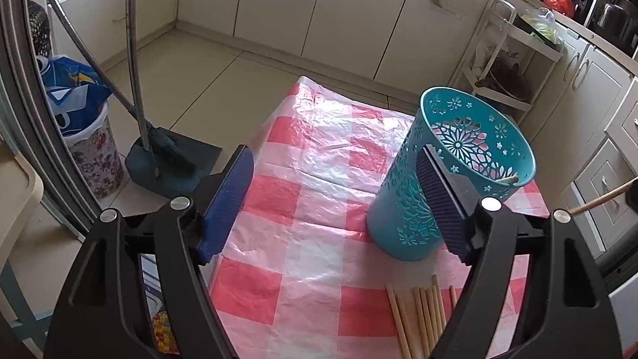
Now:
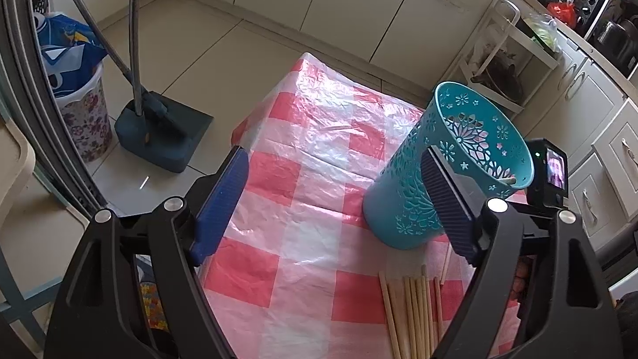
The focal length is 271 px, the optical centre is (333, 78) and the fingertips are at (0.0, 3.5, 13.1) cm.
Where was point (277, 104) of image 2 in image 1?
[275, 128]
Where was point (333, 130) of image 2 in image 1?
[332, 149]
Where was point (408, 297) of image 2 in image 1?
[419, 307]
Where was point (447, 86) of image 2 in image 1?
[436, 91]
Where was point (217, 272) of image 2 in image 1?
[220, 291]
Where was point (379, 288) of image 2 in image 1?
[388, 301]
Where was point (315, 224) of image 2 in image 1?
[317, 241]
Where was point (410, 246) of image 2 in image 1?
[418, 257]
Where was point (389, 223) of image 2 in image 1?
[392, 235]
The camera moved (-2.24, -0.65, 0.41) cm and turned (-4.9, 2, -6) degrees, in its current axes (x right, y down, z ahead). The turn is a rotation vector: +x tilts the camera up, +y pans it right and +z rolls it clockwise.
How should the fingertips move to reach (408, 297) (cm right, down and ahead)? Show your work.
Same point in image 1: (419, 307)
Lens distortion: too large to triangulate
Estimated depth ≈ 20.6 cm
Right of the camera ≈ 7.9 cm
Down from the camera ≈ 22.8 cm
Offset = (right, down, depth) − fingertips = (7.9, 22.8, 20.6) − (0.0, 3.5, 13.1) = (7.9, 19.3, 7.5) cm
If I closed now, would that point be between the fingertips? no
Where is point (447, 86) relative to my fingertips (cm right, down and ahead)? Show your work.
Same point in image 1: (436, 91)
Lens distortion: too large to triangulate
Estimated depth ≈ 25.4 cm
Right of the camera ≈ 11.5 cm
Down from the camera ≈ 0.8 cm
Offset = (right, down, depth) − fingertips = (11.5, 0.8, 25.4) − (0.0, 3.5, 13.1) = (11.5, -2.7, 12.3) cm
If I closed now, would that point be between the fingertips? no
